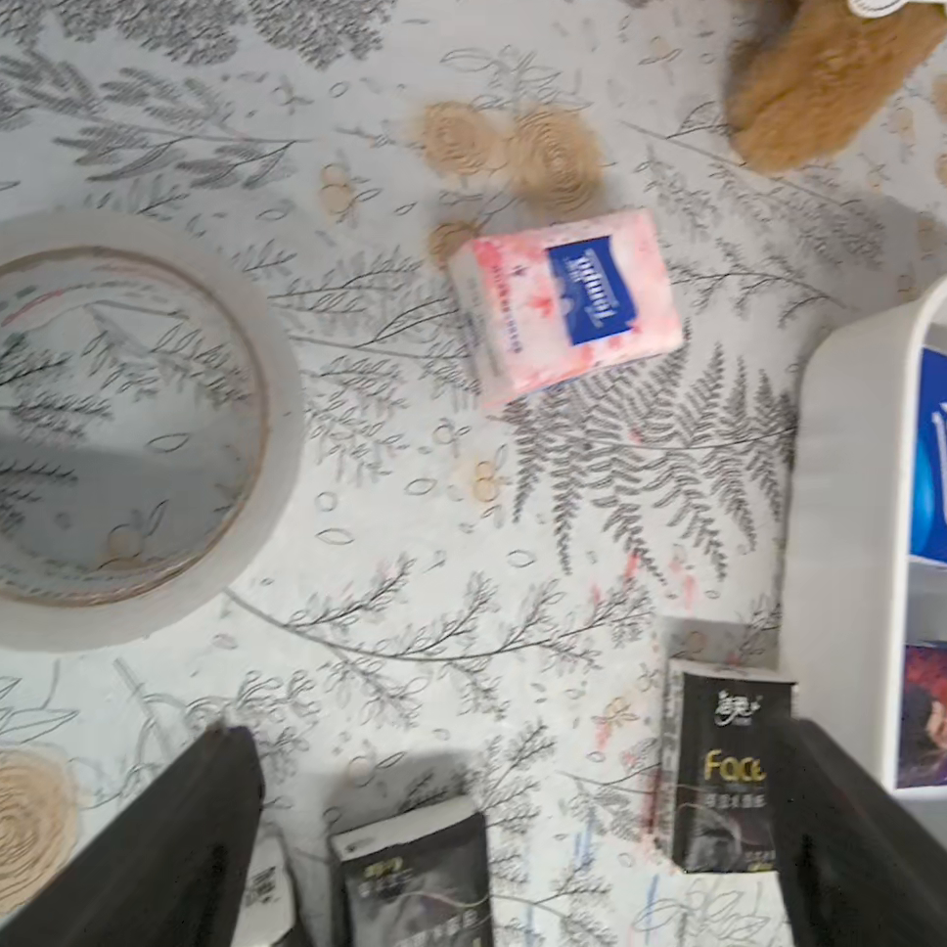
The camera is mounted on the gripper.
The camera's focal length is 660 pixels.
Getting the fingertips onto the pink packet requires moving 2.4cm right, 0.9cm up and 15.1cm forward.
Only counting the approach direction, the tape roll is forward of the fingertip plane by 10.8cm.
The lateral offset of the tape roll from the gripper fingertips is 12.6cm left.
